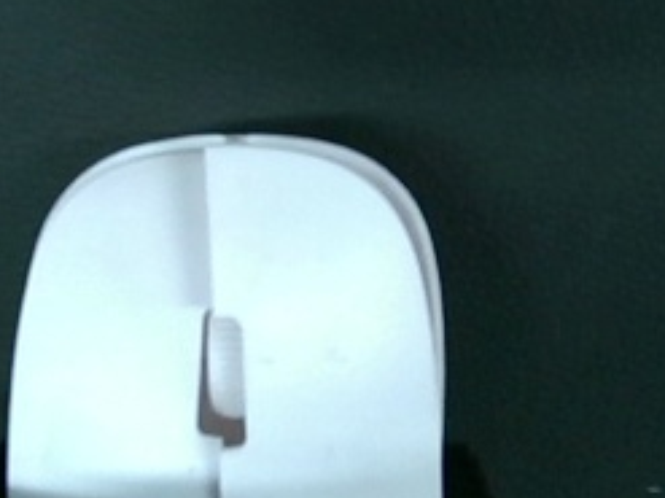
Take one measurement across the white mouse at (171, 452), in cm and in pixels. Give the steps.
Actual span ≈ 5.7 cm
Opposite edges: (9, 452), (440, 452)
Apparent span = 440 − 9 = 431 px
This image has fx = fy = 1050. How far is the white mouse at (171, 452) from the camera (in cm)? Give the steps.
Distance from the camera = focal length × actual span ÷ apparent span = 1050 × 5.7 ÷ 431 = 13.9 cm
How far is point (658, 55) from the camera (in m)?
0.16
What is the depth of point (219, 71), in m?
0.16
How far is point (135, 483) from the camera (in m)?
0.14
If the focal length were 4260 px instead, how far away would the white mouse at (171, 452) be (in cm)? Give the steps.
Distance from the camera = focal length × actual span ÷ apparent span = 4260 × 5.7 ÷ 431 = 56.3 cm
